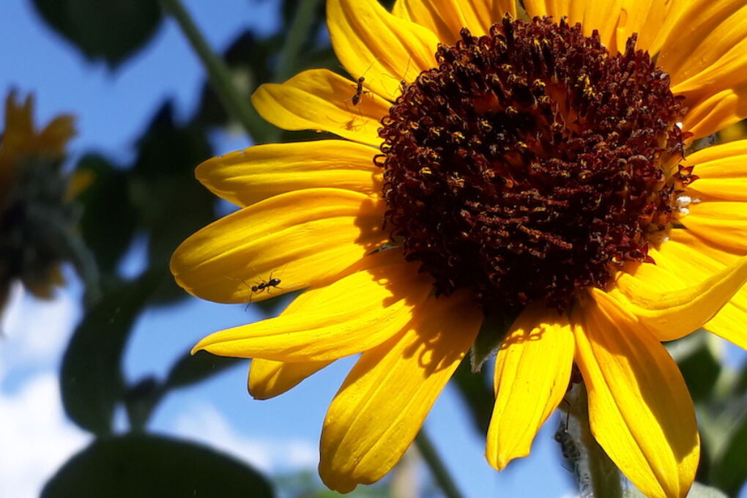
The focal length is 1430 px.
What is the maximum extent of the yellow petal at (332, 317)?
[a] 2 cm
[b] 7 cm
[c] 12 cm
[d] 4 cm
[d] 4 cm
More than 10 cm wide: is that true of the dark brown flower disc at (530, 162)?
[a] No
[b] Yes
[a] No
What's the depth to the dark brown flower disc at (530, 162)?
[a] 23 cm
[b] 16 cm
[a] 23 cm
